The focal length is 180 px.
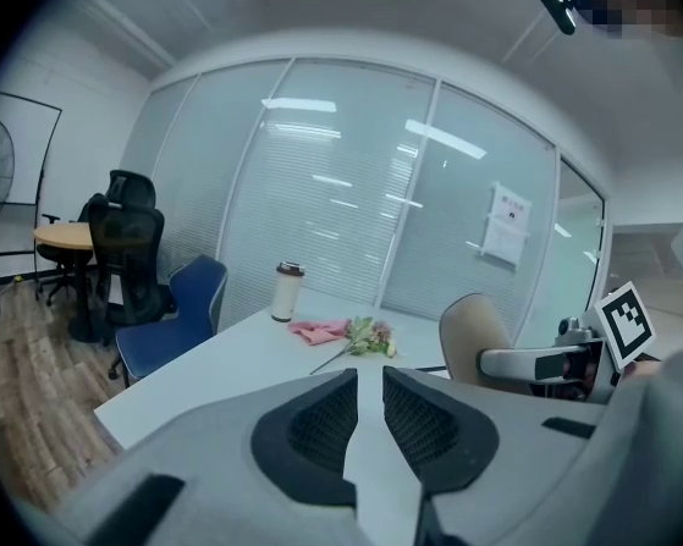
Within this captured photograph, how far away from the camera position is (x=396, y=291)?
103.8 cm

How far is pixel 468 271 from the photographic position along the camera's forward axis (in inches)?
38.14

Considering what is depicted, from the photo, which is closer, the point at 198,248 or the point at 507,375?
the point at 507,375

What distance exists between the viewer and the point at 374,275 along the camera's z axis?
41.00 inches

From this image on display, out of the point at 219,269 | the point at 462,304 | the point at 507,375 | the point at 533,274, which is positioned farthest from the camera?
the point at 533,274

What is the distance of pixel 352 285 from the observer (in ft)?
3.482

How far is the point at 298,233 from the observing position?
1.071 meters

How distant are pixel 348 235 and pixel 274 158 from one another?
700mm

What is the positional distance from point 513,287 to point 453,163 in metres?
0.916

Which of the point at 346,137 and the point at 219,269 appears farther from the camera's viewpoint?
the point at 346,137

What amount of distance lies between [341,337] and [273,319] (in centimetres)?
23.3

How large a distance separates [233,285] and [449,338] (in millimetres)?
1295

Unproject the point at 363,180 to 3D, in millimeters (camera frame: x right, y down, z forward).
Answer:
(119, -538, 995)

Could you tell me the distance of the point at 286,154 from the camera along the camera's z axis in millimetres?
1037

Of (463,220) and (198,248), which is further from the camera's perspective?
(198,248)

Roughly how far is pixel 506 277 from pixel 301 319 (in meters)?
1.260

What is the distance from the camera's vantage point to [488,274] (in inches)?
37.45

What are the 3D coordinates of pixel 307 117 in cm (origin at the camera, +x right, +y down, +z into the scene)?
(-24.3, -100.6, 99.8)

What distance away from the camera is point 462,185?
92.2cm

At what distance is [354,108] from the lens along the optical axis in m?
0.955

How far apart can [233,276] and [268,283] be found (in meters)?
0.265

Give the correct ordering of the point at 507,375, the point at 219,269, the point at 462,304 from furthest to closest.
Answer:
the point at 219,269 > the point at 462,304 > the point at 507,375

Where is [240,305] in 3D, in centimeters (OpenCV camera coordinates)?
(-68.5, 21.8, 116.8)
